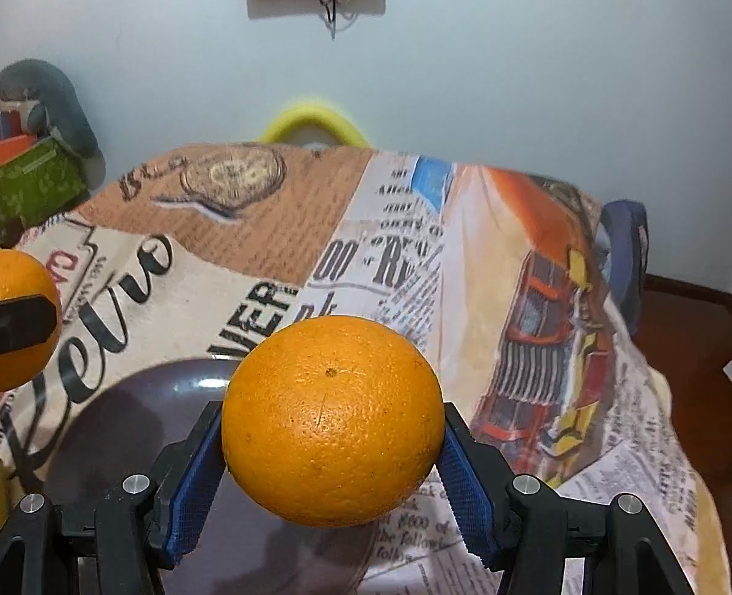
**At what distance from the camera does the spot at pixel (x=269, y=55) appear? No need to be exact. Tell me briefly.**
974 millimetres or so.

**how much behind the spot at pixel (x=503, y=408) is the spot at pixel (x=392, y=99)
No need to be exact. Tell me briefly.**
Depth difference is 820 millimetres.

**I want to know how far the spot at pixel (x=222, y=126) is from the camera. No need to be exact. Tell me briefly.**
1130 millimetres or so.

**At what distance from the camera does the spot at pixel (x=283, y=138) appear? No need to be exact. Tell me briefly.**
1131 millimetres or so.

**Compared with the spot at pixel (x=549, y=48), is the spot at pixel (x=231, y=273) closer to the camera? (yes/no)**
yes

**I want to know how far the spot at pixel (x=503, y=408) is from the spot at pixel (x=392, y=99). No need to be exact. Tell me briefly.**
Estimated: 1067 millimetres.

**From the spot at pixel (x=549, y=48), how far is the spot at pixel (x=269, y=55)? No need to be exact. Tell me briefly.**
Straight line: 863 millimetres.

